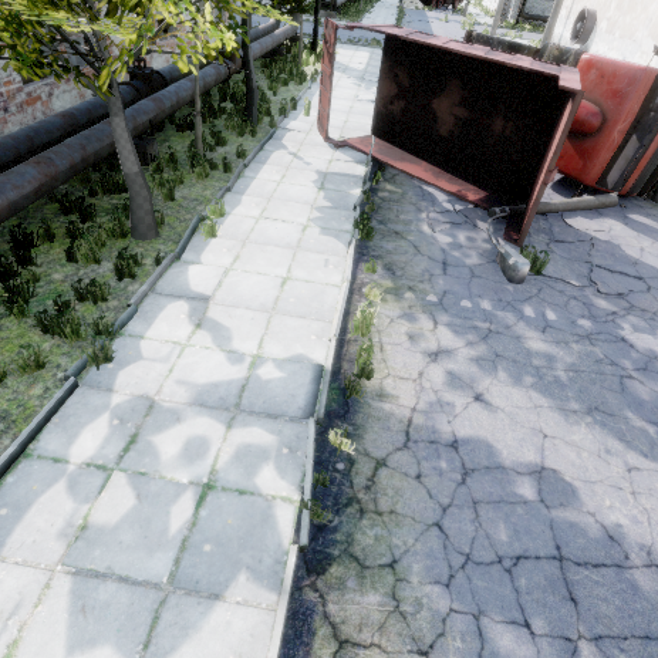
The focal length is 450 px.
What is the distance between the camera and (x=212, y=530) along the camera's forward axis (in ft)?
14.9

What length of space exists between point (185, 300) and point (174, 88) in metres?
7.71

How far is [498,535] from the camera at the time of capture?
4.78 metres

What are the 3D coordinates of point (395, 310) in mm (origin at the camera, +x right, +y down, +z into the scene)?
(1118, -320, 7518)

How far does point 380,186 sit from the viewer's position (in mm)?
11386

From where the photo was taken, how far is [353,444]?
5459 mm

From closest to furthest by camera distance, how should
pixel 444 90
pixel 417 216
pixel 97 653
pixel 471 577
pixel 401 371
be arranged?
pixel 97 653
pixel 471 577
pixel 401 371
pixel 417 216
pixel 444 90

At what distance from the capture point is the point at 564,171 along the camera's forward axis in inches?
463

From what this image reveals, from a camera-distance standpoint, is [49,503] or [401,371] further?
[401,371]

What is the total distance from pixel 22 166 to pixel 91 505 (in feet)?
18.9

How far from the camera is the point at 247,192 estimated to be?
409 inches

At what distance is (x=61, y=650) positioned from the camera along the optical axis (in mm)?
3761

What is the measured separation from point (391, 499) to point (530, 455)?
191cm

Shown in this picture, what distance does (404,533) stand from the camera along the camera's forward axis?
4.70 m

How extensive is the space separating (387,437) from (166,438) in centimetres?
257

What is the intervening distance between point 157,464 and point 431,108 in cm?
1145

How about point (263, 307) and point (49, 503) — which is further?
point (263, 307)

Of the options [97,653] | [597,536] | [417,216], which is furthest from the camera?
[417,216]

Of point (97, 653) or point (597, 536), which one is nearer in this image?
point (97, 653)

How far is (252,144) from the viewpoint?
12.8 meters

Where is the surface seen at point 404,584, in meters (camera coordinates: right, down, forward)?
(0.71, 2.37, 4.34)

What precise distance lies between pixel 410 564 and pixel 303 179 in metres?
9.18

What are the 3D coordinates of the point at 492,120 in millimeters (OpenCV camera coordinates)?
(4122, -5268, 11115)
